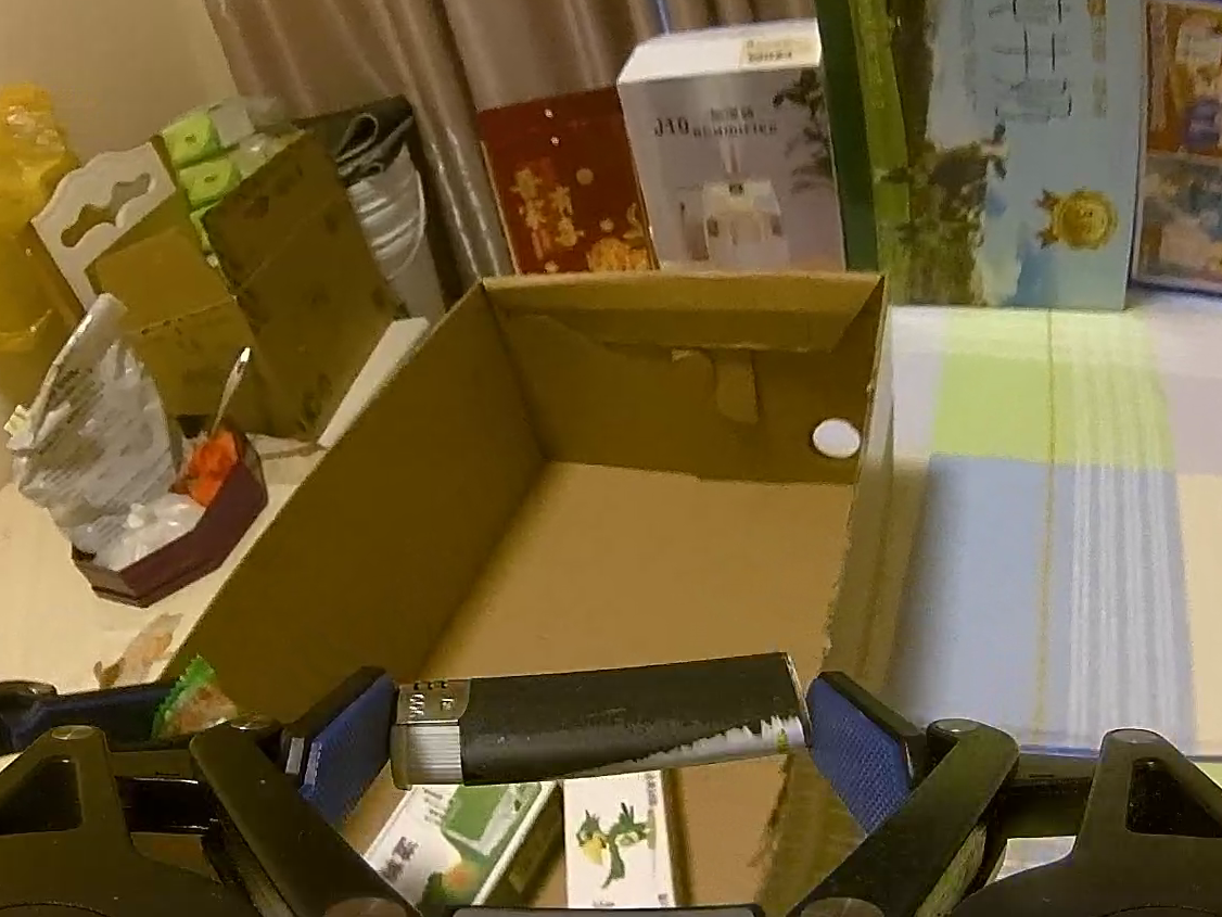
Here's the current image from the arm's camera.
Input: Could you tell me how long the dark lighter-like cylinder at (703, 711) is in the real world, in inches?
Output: Roughly 2.8 in
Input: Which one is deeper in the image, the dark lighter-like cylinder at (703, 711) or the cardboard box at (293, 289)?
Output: The cardboard box
